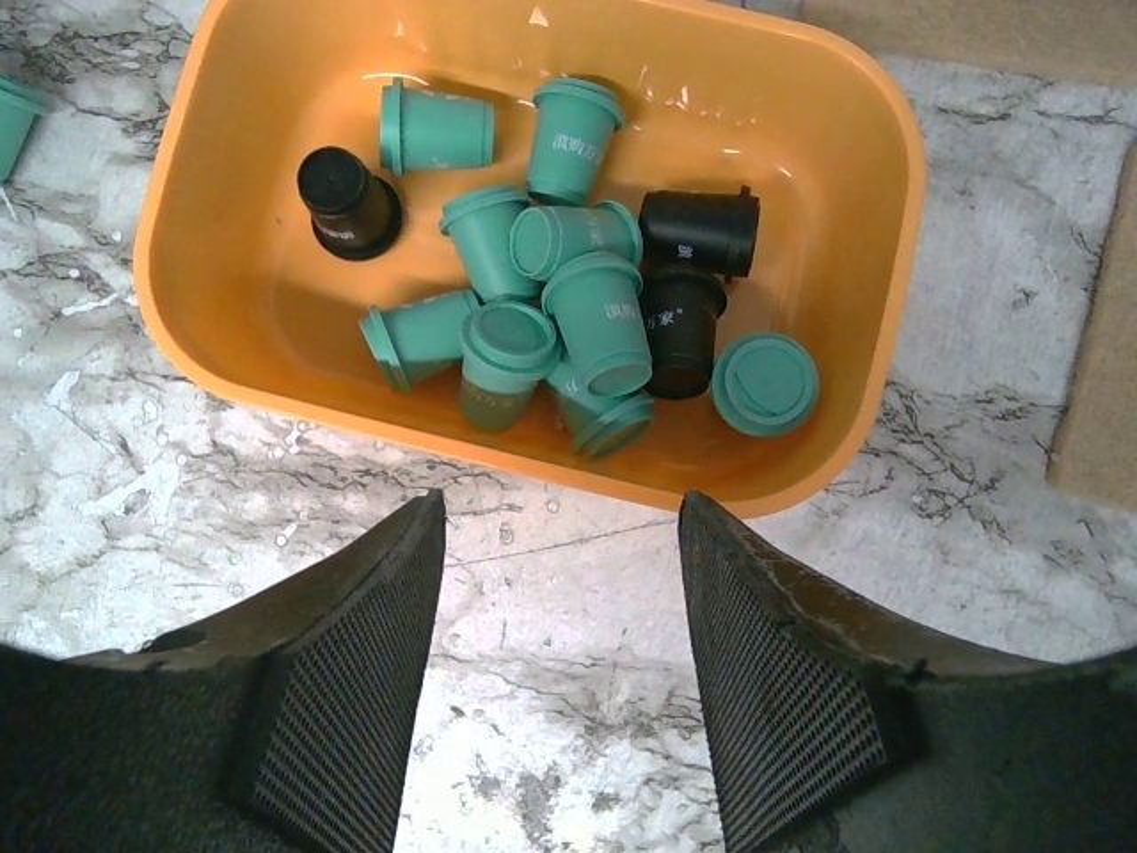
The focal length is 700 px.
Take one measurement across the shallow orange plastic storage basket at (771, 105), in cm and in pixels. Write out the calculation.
Actual size ≈ 24.3 cm
Opposite edges: (166, 136), (900, 304)
Size in pixels = √((900 − 166)² + (304 − 136)²) = 753 px
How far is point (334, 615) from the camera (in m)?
0.085
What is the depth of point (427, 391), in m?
0.278
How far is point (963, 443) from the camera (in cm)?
27.9
